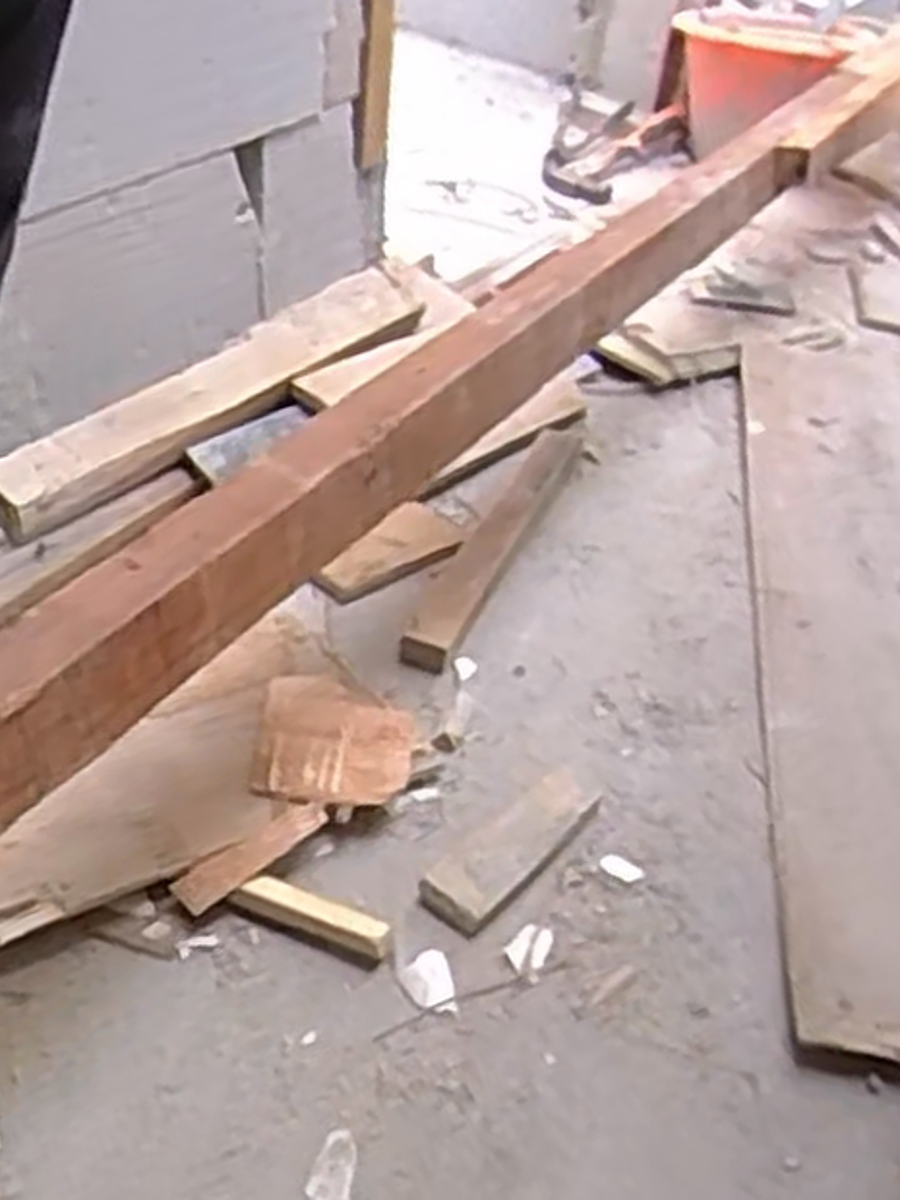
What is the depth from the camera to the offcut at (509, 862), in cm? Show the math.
Edges: (436, 916), (582, 780)
Real size across the line of sight ≈ 13.2 cm
Apparent size = √((582 - 436)² + (916 - 780)²) = 200 px
Focal length ≈ 1400 px
Distance from the camera = focal length × real size / apparent size = 1400 × 13.2 / 200 = 92.4 cm
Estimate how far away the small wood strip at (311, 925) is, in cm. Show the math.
Edges: (236, 888), (389, 953)
Real size across the line of sight ≈ 10.2 cm
Apparent size = √((389 - 236)² + (953 - 888)²) = 166 px
Distance from the camera = focal length × real size / apparent size = 1400 × 10.2 / 166 = 86.0 cm
